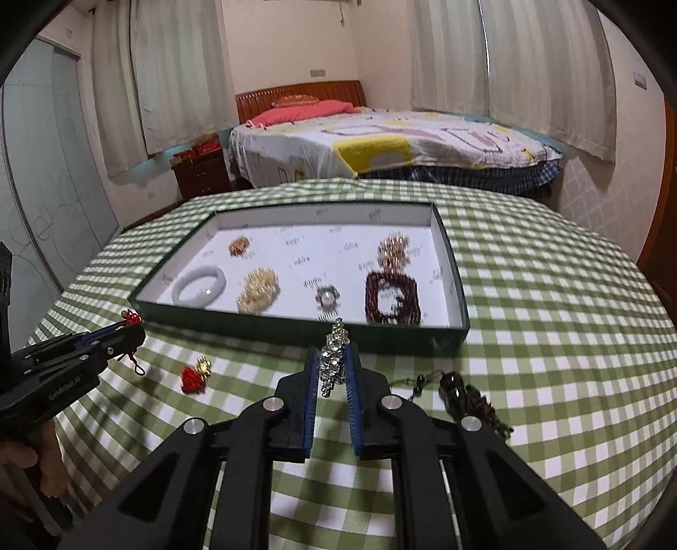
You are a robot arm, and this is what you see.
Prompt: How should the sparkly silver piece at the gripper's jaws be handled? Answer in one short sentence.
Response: Grip it lightly so its small decorations don't bend or come off.

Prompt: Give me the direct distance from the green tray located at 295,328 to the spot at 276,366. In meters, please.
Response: 0.036 metres.

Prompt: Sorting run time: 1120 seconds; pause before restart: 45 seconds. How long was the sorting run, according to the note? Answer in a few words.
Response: 1120 seconds

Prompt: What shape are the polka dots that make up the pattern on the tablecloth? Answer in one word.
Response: Squares

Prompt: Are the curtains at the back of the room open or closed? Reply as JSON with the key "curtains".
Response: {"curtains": "closed"}

